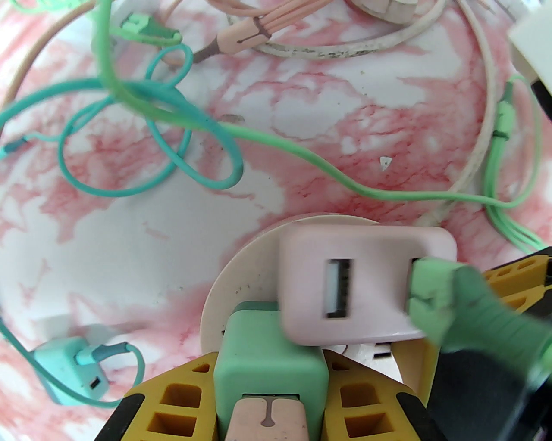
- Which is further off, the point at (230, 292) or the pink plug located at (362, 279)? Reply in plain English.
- Checking the point at (230, 292) against the pink plug located at (362, 279), the farther from the camera turns out to be the point at (230, 292).
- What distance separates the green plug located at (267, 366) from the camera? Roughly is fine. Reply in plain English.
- The depth of the green plug located at (267, 366) is 6 cm.
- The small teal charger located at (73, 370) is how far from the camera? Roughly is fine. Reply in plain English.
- The small teal charger located at (73, 370) lies at roughly 11 cm from the camera.
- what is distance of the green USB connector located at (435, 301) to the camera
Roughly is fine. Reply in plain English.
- In camera coordinates, the green USB connector located at (435, 301) has a depth of 5 cm.
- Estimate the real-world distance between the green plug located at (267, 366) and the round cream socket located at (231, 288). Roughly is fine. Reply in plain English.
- The real-world distance between the green plug located at (267, 366) and the round cream socket located at (231, 288) is approximately 5 cm.
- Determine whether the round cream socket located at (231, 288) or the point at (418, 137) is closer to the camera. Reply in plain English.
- Between the round cream socket located at (231, 288) and the point at (418, 137), the lens is nearest to the round cream socket located at (231, 288).
